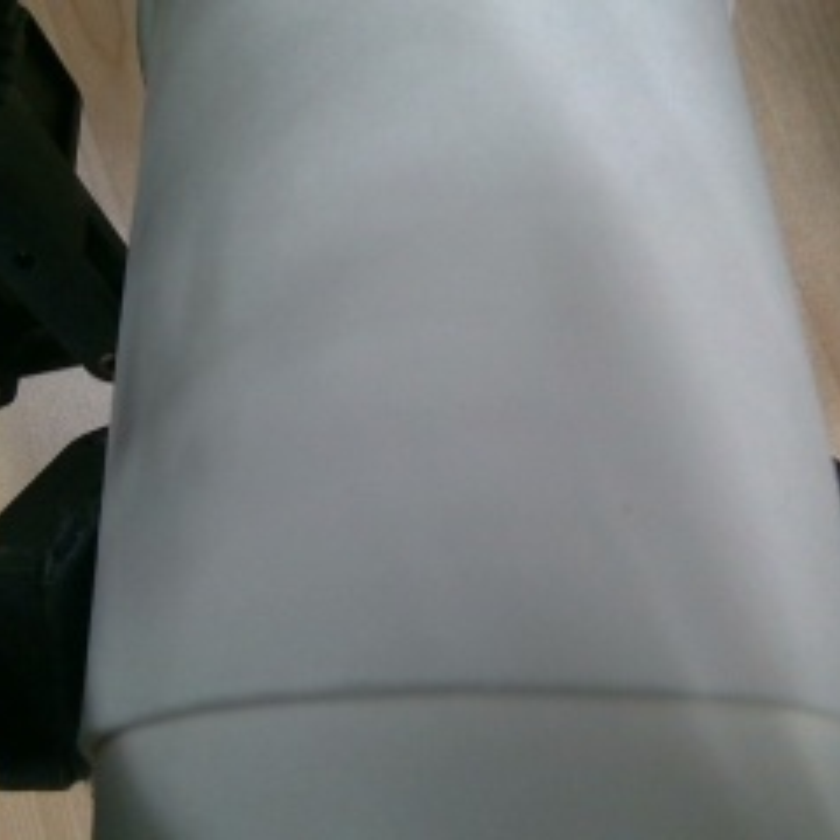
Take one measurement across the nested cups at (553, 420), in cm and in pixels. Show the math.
True size ≈ 6.2 cm
Opposite edges: (113, 420), (820, 420)
Size in the image = 820 − 113 = 707 px
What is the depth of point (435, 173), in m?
0.06
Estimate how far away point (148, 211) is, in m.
0.07
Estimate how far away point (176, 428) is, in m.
0.06
